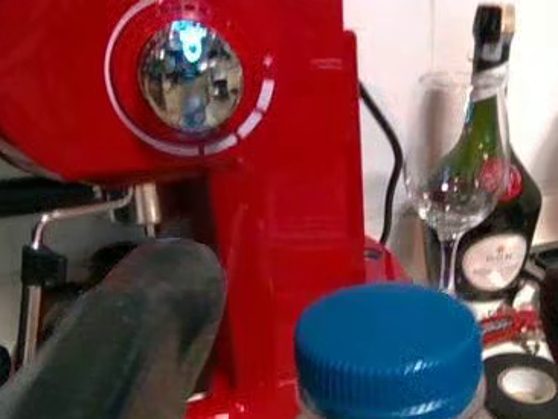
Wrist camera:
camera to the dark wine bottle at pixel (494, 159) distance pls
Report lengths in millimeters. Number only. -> 470
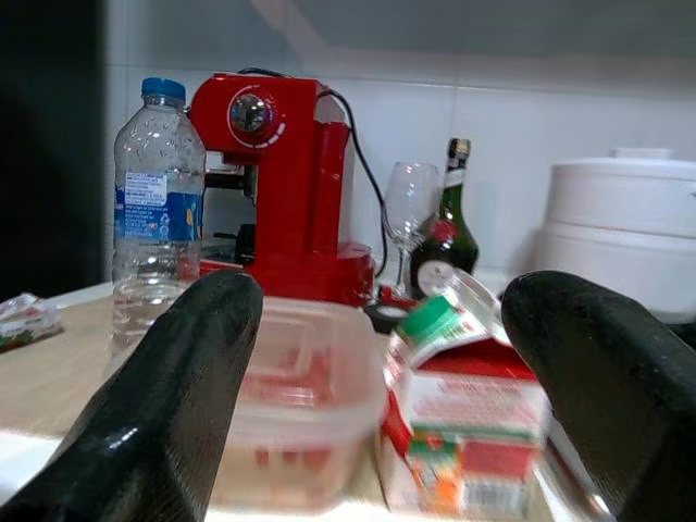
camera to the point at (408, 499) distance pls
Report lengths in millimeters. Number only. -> 204
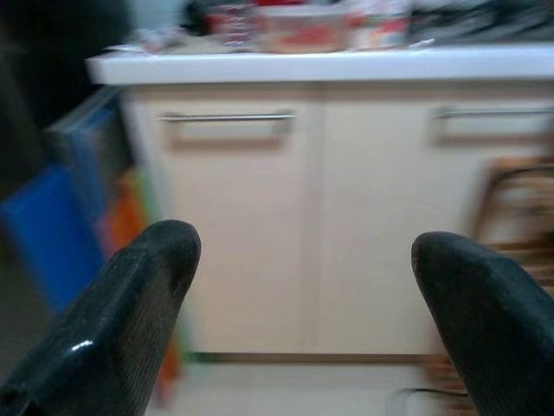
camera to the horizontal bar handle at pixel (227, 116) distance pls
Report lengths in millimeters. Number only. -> 576
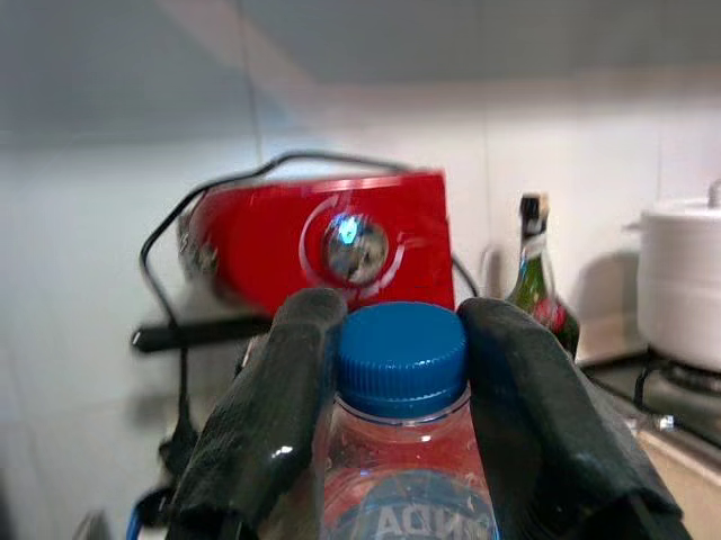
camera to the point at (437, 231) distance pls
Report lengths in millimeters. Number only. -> 352
